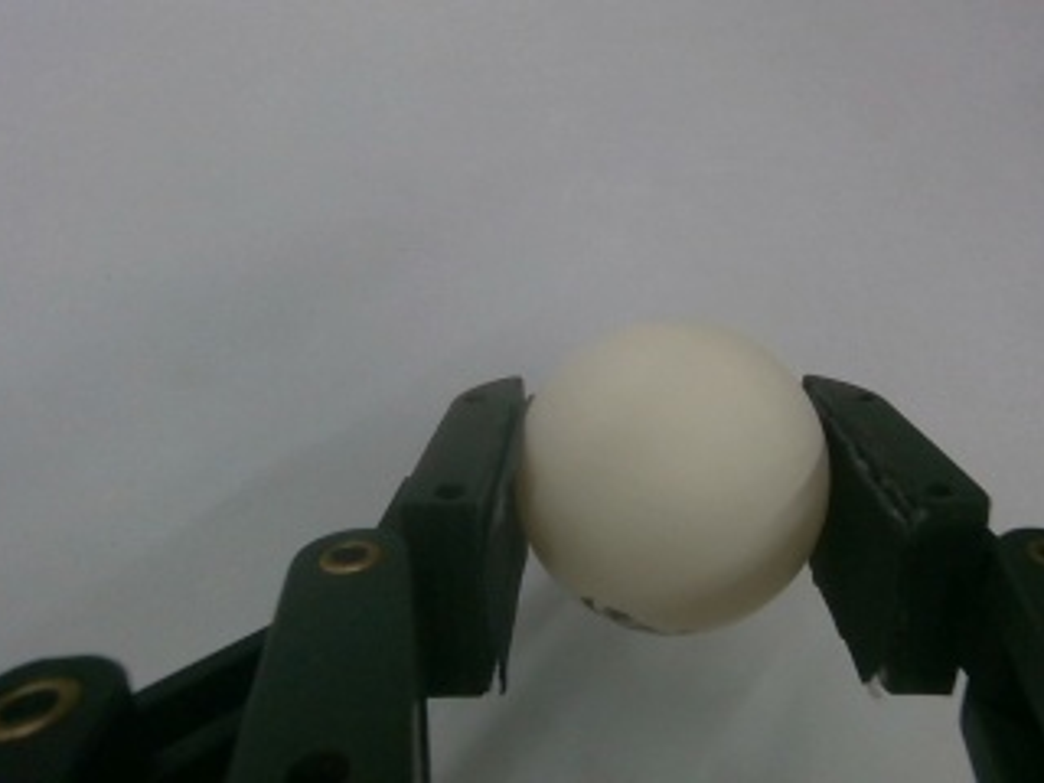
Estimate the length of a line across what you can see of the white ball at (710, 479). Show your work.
True size ≈ 3.6 cm
Opposite edges: (517, 479), (827, 479)
Size in the image = 827 − 517 = 310 px
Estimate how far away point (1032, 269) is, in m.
0.217
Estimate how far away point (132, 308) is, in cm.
14.9
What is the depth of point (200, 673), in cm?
6.3
